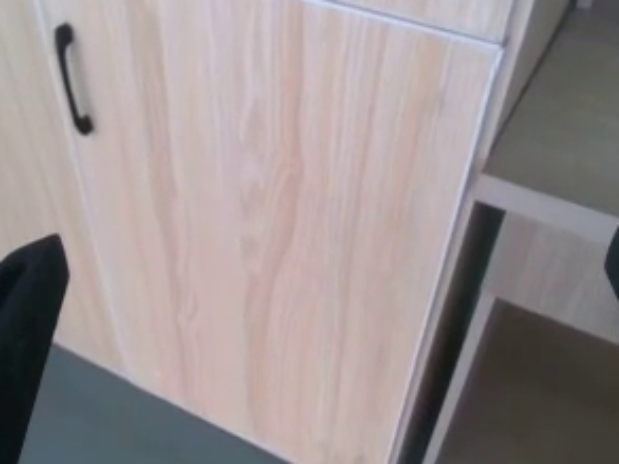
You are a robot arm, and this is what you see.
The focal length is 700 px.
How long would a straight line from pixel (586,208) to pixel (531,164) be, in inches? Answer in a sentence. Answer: Pixel (586,208) and pixel (531,164) sit about 2.3 in from each other.
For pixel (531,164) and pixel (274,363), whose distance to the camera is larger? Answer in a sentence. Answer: Given pixel (531,164) and pixel (274,363), the farther one from the lens is pixel (274,363).
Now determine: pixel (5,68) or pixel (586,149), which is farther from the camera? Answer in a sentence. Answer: From the camera's viewpoint, the farther of pixel (5,68) and pixel (586,149) is pixel (5,68).
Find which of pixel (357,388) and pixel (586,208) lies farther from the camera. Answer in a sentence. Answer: Comparing pixel (586,208) and pixel (357,388), the more distant object is pixel (357,388).
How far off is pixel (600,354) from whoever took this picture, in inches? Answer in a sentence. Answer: The camera's distance to pixel (600,354) comes out to 42.5 in.
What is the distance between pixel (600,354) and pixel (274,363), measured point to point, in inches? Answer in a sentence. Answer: Pixel (274,363) lies at a distance from pixel (600,354) of about 21.5 in.
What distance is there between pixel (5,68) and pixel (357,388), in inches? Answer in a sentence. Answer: The distance of pixel (5,68) from pixel (357,388) is about 20.3 in.
